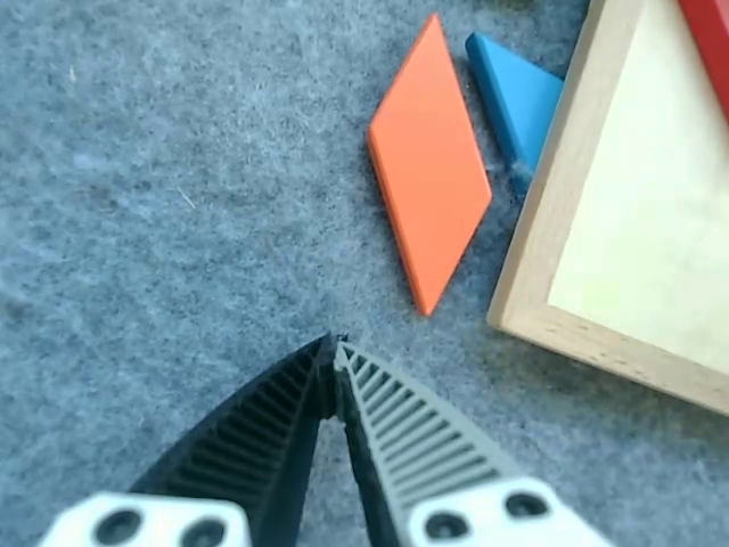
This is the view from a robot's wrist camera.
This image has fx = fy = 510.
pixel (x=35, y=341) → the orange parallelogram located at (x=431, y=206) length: 10.1 cm.
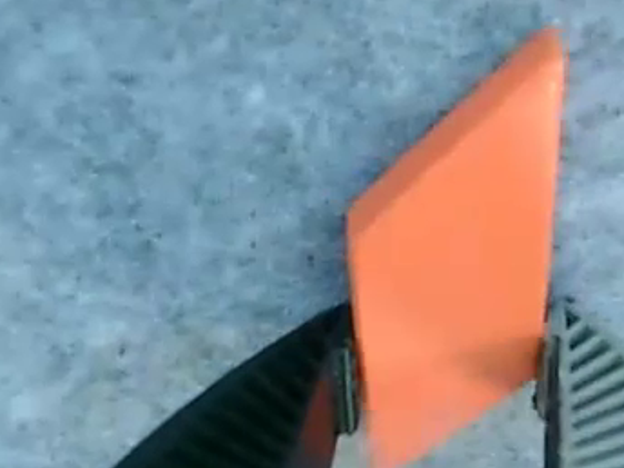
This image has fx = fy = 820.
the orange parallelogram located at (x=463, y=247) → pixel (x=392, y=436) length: 3.8 cm.
